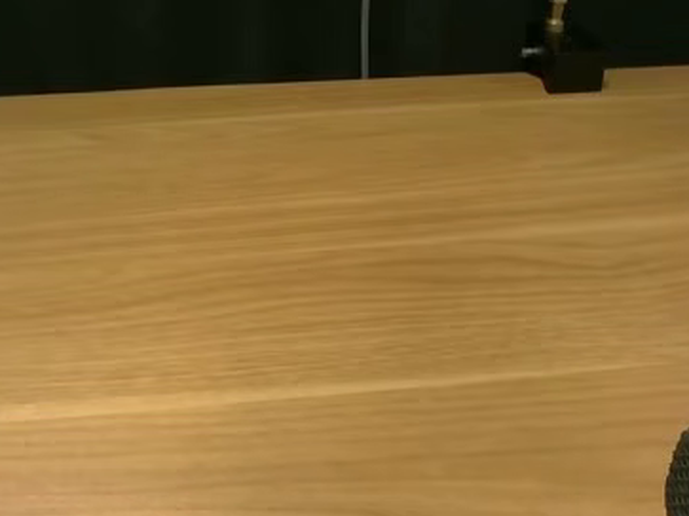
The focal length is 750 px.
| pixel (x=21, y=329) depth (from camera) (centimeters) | 34.5 |
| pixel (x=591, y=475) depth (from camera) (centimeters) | 28.6 |
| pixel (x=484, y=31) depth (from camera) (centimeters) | 68.8 |
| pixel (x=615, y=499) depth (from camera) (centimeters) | 27.6 |
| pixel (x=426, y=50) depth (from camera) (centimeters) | 69.1 |
